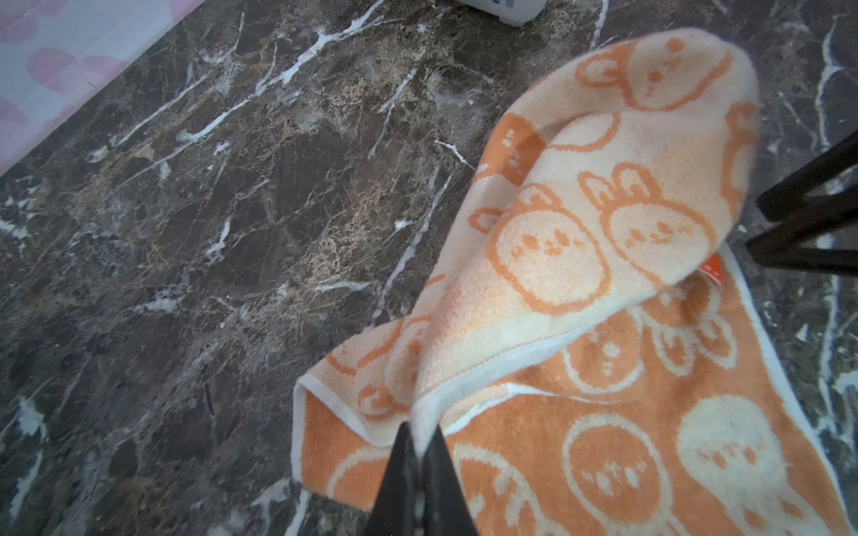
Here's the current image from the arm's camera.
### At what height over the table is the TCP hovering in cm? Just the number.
7.0

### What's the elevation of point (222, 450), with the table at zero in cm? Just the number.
0.0

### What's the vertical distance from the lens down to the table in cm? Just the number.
17.5

